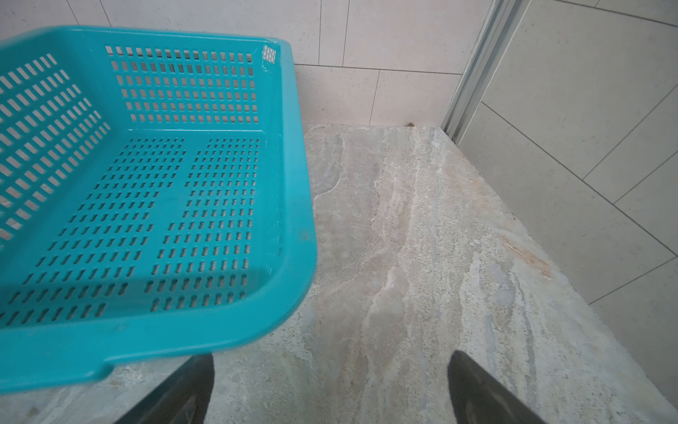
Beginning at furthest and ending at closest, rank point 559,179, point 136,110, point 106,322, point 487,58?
point 487,58, point 136,110, point 559,179, point 106,322

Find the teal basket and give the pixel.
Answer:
[301, 227]

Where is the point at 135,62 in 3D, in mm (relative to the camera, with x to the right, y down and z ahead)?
(-235, -176, 284)

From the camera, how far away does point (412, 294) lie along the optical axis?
20.5cm

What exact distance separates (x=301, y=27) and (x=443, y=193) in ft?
0.946

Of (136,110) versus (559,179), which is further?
(136,110)

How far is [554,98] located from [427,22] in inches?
7.58

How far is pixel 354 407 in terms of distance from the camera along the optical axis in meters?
0.151

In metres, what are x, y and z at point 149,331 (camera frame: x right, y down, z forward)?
(-0.067, 0.038, 0.087)

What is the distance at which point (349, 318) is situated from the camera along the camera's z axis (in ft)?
0.615

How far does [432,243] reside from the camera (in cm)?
24.6

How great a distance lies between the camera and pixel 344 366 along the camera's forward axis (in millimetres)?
166

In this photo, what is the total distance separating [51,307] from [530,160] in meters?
0.513

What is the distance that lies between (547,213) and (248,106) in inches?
16.35

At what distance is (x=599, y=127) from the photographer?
246 millimetres

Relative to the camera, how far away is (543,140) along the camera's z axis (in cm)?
30.1

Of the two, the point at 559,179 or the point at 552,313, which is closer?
the point at 552,313

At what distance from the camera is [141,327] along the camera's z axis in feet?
0.288
